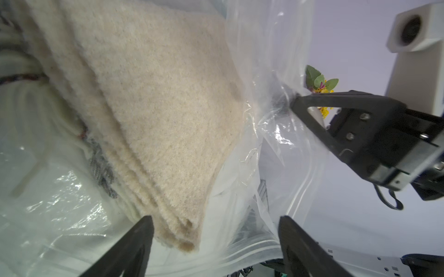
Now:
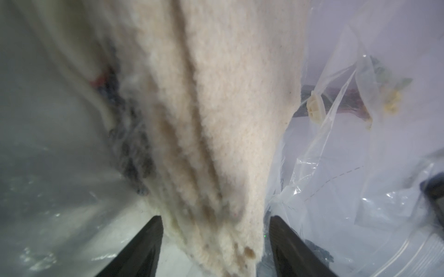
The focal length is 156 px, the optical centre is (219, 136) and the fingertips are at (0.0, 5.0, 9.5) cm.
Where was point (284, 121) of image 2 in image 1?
[229, 133]
